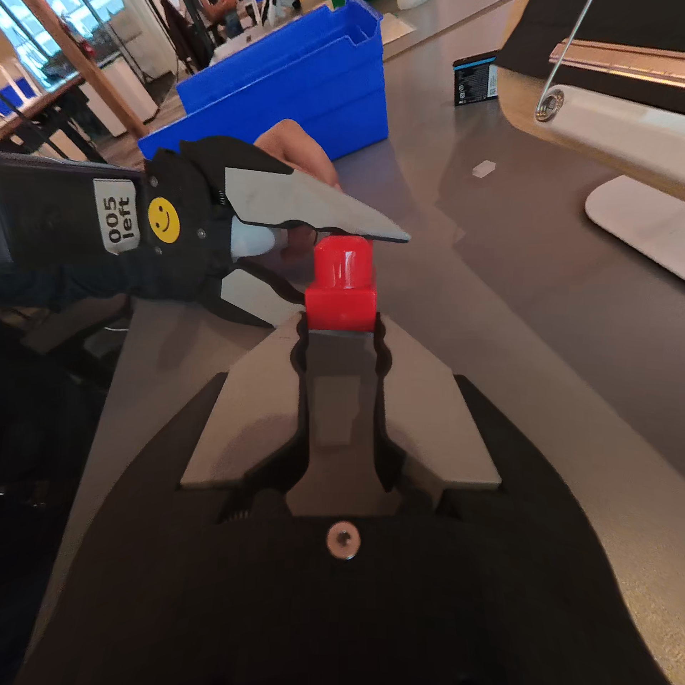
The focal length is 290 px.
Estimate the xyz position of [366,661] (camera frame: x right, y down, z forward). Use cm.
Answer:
(0.3, 4.2, 3.8)

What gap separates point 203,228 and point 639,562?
254mm

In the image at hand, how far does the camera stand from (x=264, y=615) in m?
0.041

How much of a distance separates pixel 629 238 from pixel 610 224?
16 mm

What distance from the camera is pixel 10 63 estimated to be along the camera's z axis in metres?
1.553

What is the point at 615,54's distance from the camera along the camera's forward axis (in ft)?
0.390

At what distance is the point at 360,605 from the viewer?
0.042m

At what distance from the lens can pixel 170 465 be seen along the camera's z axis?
65 mm

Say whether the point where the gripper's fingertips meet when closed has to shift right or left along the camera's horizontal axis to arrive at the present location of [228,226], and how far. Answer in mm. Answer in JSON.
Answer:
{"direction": "left", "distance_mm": 69}

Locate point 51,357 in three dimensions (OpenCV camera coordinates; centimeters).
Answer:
(-46.3, 2.4, 45.7)

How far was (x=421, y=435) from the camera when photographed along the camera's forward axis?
0.240ft

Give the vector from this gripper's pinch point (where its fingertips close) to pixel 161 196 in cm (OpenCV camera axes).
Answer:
(-10.6, -7.1, 1.6)

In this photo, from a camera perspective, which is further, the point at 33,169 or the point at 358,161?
the point at 358,161

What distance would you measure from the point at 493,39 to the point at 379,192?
0.336 metres

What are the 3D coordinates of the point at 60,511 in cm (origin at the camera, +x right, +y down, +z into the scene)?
(-28.8, 17.2, 29.3)

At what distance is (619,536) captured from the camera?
11.8cm

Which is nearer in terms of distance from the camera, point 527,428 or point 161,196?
point 527,428

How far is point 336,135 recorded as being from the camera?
1.117 ft

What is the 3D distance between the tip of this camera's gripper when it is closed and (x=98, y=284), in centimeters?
30.8

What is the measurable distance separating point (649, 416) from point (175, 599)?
7.60 inches

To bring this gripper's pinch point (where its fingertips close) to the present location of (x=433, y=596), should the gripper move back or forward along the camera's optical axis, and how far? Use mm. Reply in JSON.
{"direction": "back", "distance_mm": 109}

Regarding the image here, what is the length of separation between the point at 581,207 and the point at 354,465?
0.242 meters

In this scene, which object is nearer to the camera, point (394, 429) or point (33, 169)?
point (394, 429)

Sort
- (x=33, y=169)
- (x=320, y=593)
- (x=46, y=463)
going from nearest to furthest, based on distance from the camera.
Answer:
(x=320, y=593)
(x=33, y=169)
(x=46, y=463)

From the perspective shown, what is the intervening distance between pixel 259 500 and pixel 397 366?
0.058 meters

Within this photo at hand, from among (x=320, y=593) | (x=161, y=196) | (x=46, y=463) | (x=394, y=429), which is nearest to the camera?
(x=320, y=593)

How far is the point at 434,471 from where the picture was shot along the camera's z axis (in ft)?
0.212
